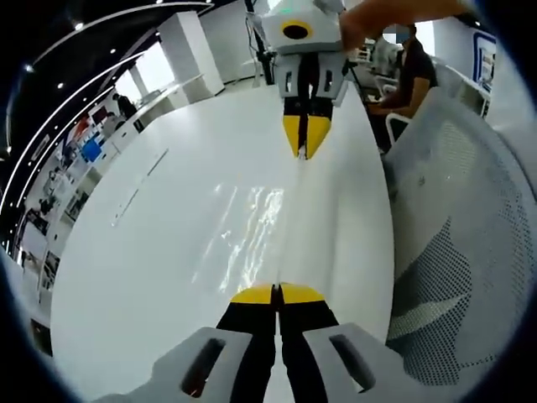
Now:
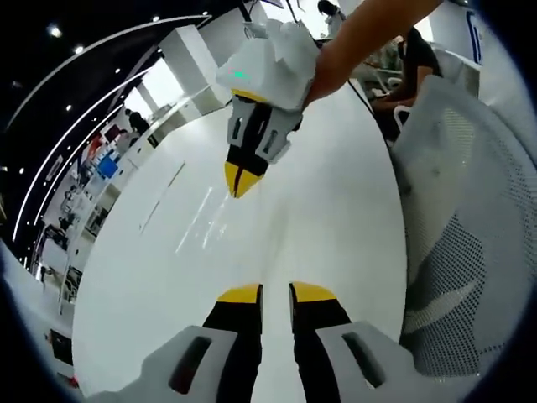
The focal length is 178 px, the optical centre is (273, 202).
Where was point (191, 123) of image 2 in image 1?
[179, 110]
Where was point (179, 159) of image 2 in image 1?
[162, 146]
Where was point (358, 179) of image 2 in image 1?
[349, 181]
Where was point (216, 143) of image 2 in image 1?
[202, 131]
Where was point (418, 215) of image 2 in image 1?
[407, 222]
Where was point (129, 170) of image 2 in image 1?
[112, 154]
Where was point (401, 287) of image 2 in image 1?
[388, 294]
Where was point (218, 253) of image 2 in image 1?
[198, 248]
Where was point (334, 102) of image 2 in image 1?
hidden
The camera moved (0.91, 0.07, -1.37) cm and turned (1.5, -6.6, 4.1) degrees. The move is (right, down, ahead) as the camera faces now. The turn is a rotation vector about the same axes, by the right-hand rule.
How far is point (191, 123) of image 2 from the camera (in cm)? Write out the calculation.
In image 1: (179, 110)
Lens distortion: too large to triangulate
Depth ≈ 90.4 cm
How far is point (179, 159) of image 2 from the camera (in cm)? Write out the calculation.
In image 1: (162, 146)
Lens distortion: too large to triangulate
Depth ≈ 59.6 cm
